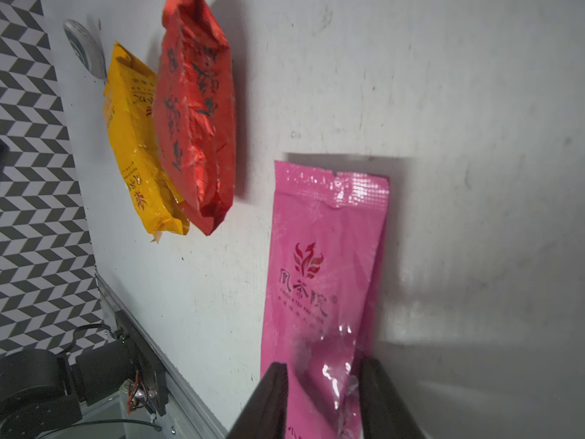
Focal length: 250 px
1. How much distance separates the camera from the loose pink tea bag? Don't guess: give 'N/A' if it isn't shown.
8.8 cm.
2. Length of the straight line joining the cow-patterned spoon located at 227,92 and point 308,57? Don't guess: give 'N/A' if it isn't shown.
N/A
